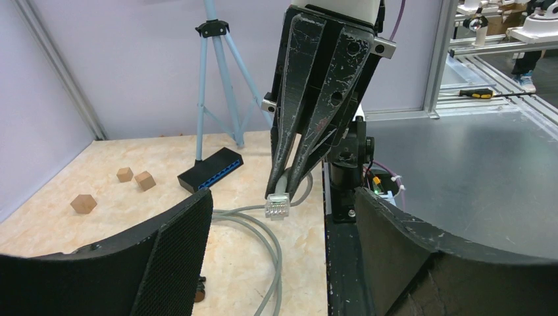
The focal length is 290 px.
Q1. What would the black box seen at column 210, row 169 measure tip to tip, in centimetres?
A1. 14 cm.

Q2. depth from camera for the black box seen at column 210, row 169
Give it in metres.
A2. 0.65 m.

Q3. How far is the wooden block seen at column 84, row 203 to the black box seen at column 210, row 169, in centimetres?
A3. 28 cm.

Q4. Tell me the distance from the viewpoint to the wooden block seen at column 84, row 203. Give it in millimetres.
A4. 611 mm.

